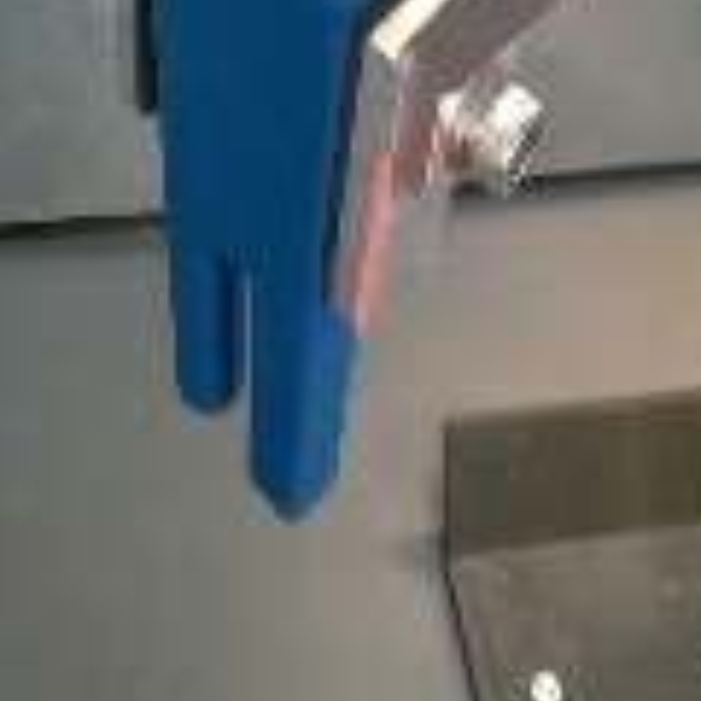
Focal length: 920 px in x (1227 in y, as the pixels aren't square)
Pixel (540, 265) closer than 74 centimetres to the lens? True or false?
true
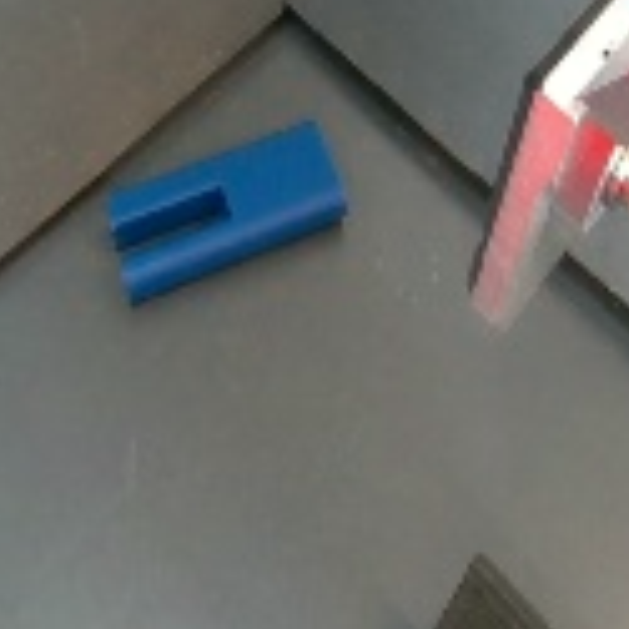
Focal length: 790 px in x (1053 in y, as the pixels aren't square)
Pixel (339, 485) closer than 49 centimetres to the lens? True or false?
true
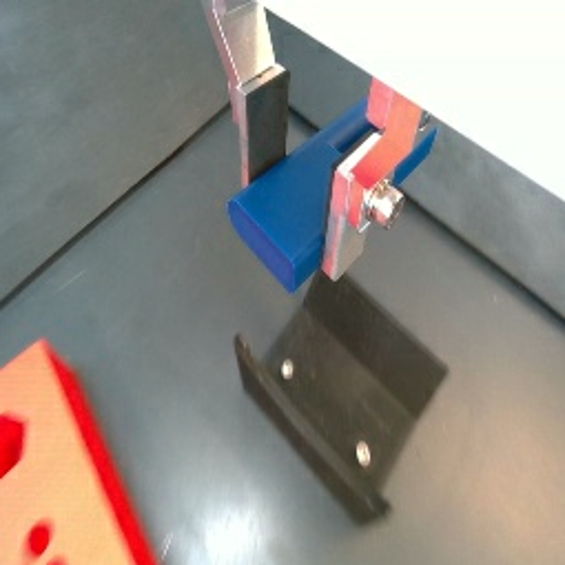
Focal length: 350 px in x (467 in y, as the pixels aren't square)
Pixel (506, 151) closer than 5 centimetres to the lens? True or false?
false
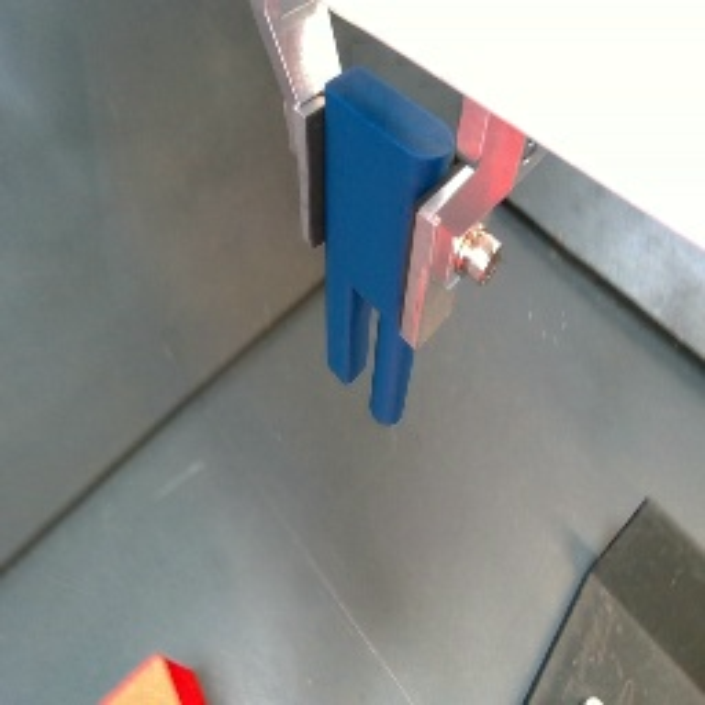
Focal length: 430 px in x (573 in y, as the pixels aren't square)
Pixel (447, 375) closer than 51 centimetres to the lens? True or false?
true
